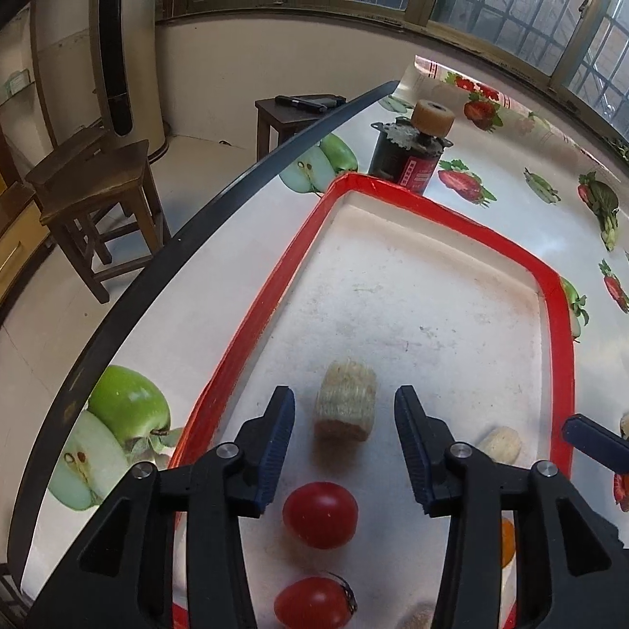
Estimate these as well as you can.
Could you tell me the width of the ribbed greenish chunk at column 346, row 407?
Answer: 27 mm
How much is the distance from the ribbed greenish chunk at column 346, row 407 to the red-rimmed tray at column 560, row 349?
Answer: 174 mm
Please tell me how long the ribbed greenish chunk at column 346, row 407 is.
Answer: 39 mm
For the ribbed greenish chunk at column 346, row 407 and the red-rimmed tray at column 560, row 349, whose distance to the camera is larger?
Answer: The red-rimmed tray
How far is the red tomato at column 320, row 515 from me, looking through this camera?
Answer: 100 mm
